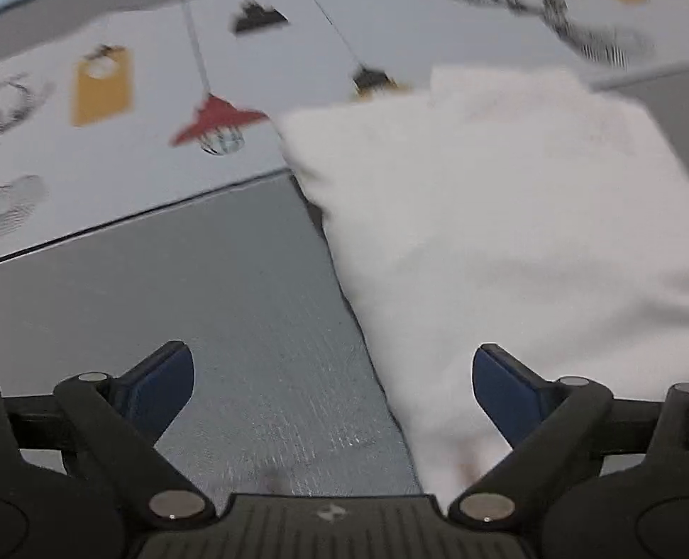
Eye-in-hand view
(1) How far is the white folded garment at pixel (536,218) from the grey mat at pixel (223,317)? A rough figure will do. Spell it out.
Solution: Nineteen centimetres.
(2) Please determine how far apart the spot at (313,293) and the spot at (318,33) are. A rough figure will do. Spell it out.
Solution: Twenty-nine centimetres.
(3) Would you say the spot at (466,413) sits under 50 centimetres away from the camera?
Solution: Yes.
